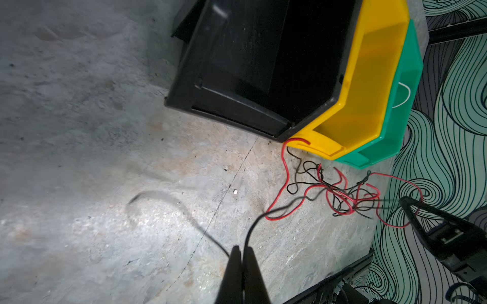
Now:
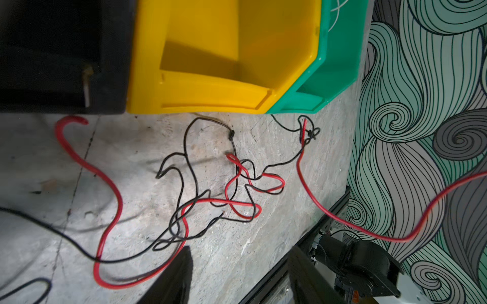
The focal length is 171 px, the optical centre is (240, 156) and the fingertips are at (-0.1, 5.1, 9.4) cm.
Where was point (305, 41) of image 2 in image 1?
[373, 126]
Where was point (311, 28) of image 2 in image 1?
[378, 120]
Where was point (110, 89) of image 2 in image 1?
[290, 133]
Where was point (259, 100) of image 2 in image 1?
[334, 151]
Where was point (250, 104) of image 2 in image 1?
[328, 152]
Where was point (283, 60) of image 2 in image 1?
[355, 132]
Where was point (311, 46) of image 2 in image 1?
[376, 130]
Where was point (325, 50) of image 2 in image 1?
[384, 133]
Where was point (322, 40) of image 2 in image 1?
[384, 127]
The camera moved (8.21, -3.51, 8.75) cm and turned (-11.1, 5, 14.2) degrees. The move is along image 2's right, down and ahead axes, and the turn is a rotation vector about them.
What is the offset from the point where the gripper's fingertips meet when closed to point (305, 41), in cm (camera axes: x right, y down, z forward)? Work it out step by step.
Match in image 1: (373, 126)
Lens distortion: small
Corrected for the turn = (373, 126) rotated by (11.1, -5, -14.2) degrees = (344, 62)
Shift in x = 344 - 305 = 39 px
Pixels from centre = 344 - 240 = 104 px
Depth = (focal length * move right - pixels from centre * move ahead) / shift = (171 * 8.21 - 104 * 8.75) / 39 = (1403.91 - 910) / 39 = 493.91 / 39 = 12.7 cm
Right of the camera ~ 4.9 cm
Down from the camera ~ -8.1 cm
Offset = (right, down, depth) - fingertips = (4.9, -8.1, 12.7) - (-0.1, 5.1, 9.4) = (5.0, -13.2, 3.3) cm
Between the fingers? no
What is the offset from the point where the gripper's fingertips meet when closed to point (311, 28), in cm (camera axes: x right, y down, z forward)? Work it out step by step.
Match in image 1: (378, 120)
Lens distortion: small
Corrected for the turn = (378, 120) rotated by (11.1, -5, -14.2) degrees = (348, 55)
Shift in x = 348 - 311 = 37 px
Pixels from centre = 348 - 240 = 108 px
Depth = (focal length * move right - pixels from centre * move ahead) / shift = (171 * 8.21 - 108 * 8.75) / 37 = (1403.91 - 945) / 37 = 458.91 / 37 = 12.4 cm
Right of the camera ~ 5.1 cm
Down from the camera ~ -8.8 cm
Offset = (right, down, depth) - fingertips = (5.1, -8.8, 12.4) - (-0.1, 5.1, 9.4) = (5.2, -13.9, 3.0) cm
Between the fingers? no
